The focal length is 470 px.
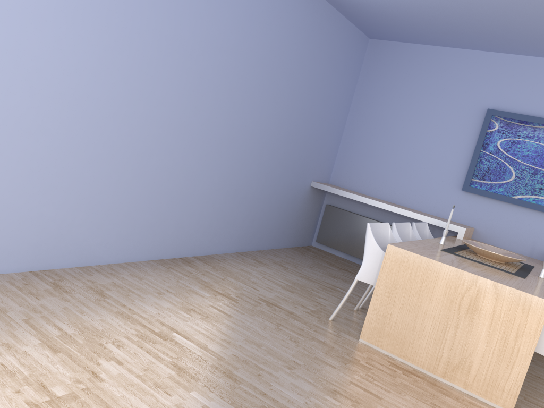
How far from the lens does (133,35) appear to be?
3113 millimetres

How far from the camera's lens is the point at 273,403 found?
223 centimetres

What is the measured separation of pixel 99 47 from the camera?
2.94m

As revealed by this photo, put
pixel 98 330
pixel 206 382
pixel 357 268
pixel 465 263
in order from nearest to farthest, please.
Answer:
pixel 206 382
pixel 98 330
pixel 465 263
pixel 357 268

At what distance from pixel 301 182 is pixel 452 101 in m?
1.91

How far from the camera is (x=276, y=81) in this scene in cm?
452

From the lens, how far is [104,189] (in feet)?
10.7

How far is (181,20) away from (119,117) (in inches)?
33.4

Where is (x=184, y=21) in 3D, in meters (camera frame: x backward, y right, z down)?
(-3.42, -0.63, -1.33)

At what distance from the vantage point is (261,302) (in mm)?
3549

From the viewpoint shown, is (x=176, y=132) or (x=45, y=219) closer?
(x=45, y=219)

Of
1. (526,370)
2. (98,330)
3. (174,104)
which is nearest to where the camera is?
(98,330)

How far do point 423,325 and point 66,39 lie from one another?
2.82 metres

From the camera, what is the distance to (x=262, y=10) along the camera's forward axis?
407 cm

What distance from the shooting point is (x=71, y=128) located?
295cm

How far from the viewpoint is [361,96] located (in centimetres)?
585

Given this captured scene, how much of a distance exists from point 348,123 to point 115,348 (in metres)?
4.35

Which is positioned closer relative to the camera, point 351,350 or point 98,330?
point 98,330

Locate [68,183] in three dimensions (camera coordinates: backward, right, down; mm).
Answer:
(-3039, -1311, -135)

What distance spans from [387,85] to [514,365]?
12.3 feet

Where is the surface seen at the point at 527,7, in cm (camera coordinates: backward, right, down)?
(-368, 200, -154)

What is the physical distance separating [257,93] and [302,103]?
803 millimetres

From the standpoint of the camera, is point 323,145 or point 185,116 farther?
point 323,145
